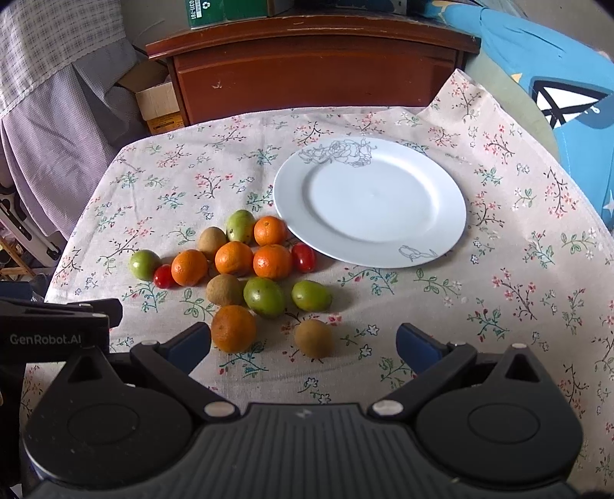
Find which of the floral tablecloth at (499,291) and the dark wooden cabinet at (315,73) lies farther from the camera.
The dark wooden cabinet

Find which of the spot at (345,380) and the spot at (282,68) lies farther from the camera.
The spot at (282,68)

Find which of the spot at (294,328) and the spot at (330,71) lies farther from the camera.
The spot at (330,71)

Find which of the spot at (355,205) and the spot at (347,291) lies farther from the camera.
The spot at (355,205)

